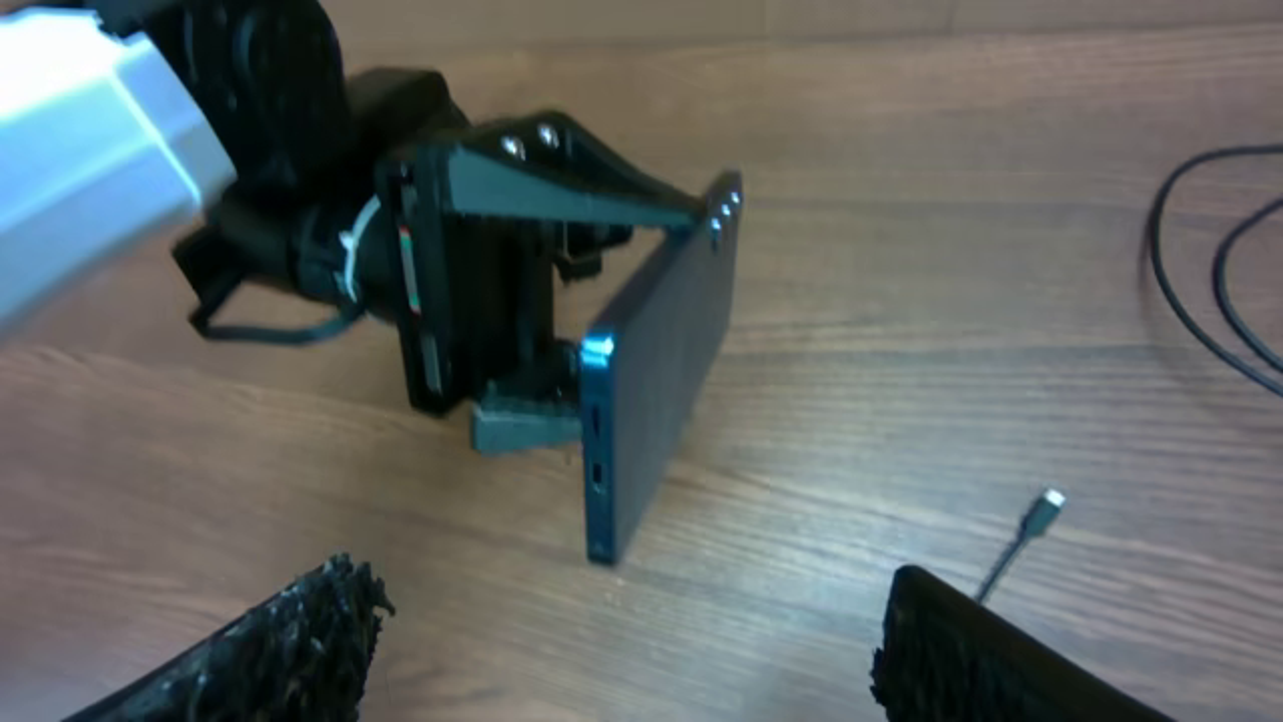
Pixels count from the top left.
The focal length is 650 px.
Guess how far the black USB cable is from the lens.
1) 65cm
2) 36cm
2
